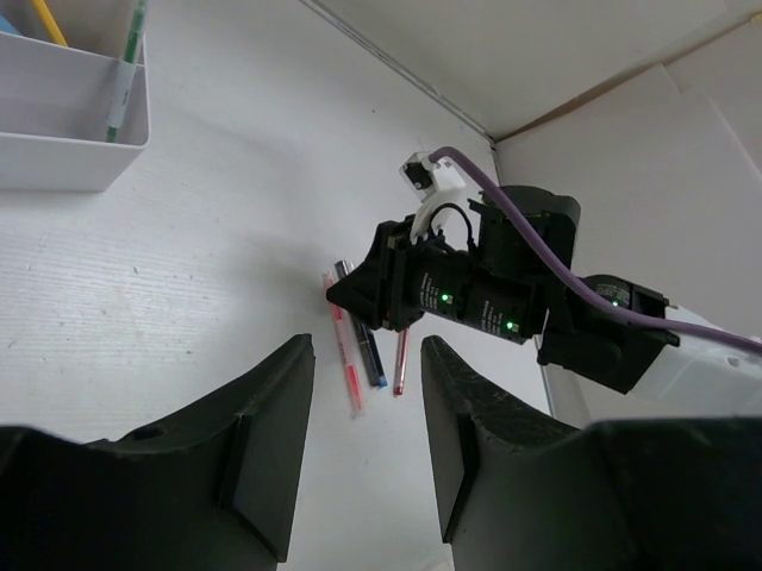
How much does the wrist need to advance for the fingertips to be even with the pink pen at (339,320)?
20.4 cm or so.
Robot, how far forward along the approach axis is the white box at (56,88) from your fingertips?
Around 19.8 cm forward.
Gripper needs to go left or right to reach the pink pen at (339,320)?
Left, that's it.
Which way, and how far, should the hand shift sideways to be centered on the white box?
Just about 19.7 cm to the left.
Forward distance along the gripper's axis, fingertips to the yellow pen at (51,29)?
Approximately 21.8 cm.
